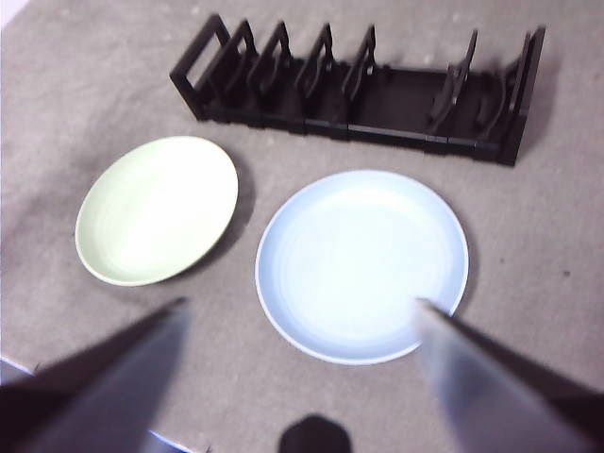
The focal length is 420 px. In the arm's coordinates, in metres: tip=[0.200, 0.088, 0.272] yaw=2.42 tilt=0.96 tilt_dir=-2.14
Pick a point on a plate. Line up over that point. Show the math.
Plate: pixel (365, 241)
Spot straight below the gripper: (372, 428)
Error right in the picture ~ 0.006 m
Error up in the picture ~ 0.172 m
Picture right, in the arm's axes = (cos(yaw), sin(yaw)) = (cos(2.42), sin(2.42)) = (-0.751, 0.661)
Picture up, in the arm's axes = (-sin(yaw), cos(yaw)) = (-0.661, -0.751)
Move = error right * picture right + error up * picture up = 0.006 * (-0.751, 0.661) + 0.172 * (-0.661, -0.751) = (-0.118, -0.125) m
Goal = tip + move = (0.200, 0.088) + (-0.118, -0.125) = (0.082, -0.037) m
Distance to move = sqrt((-0.118)**2 + (-0.125)**2) = 0.172 m
Lined up before moving (within 0.02 m)? 0.172 >= 0.02, so no
